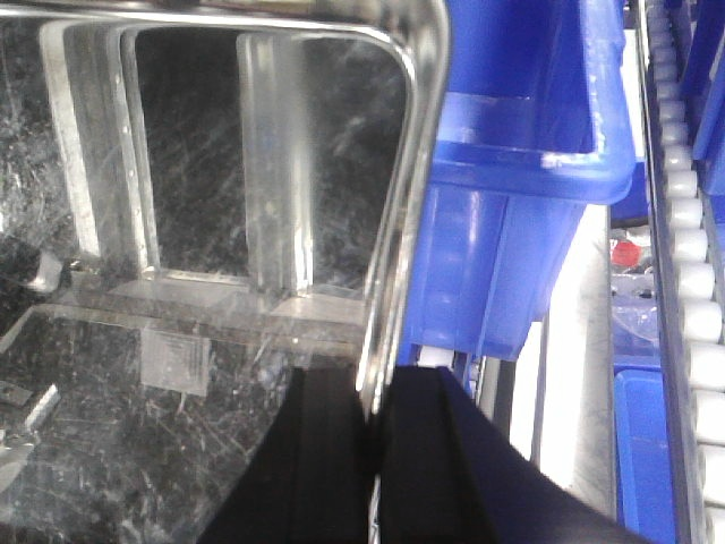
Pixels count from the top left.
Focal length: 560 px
Guess how far point (373,173) is from the lens.
About 19.5 cm from the camera.
Tell me how far into the scene point (487,290) sits, measured from the camera.
Point (487,290) sits about 32.4 cm away.
Give me the range from the camera to the blue bin @ (521,169).
It's roughly 23.6 cm from the lens.
How far away does point (189,25) sit from the point where this was shot?
It's 21.9 cm away.
how far between point (491,347) and the blue bin @ (521,169)
16.0 cm
From the camera's point of view, which is nearer: point (491,347) or point (222,304)?
Point (222,304).
